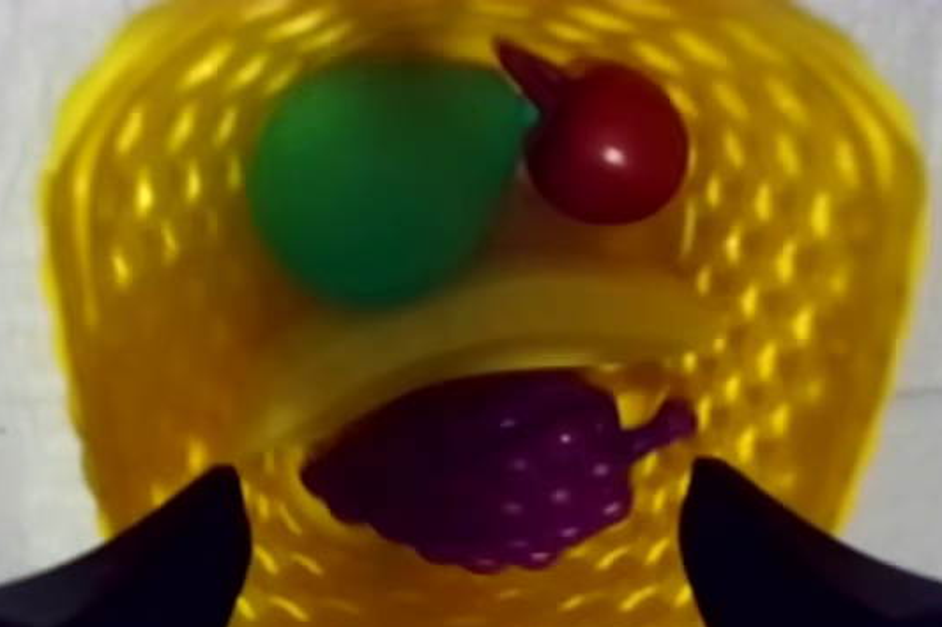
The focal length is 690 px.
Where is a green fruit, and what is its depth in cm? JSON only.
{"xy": [387, 158], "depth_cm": 16.2}
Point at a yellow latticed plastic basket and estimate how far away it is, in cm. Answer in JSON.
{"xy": [787, 234], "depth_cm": 17.7}
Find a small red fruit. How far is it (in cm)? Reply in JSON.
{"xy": [610, 142], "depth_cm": 17.5}
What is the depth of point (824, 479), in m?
0.166
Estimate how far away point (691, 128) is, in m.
0.190
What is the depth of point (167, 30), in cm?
9.9
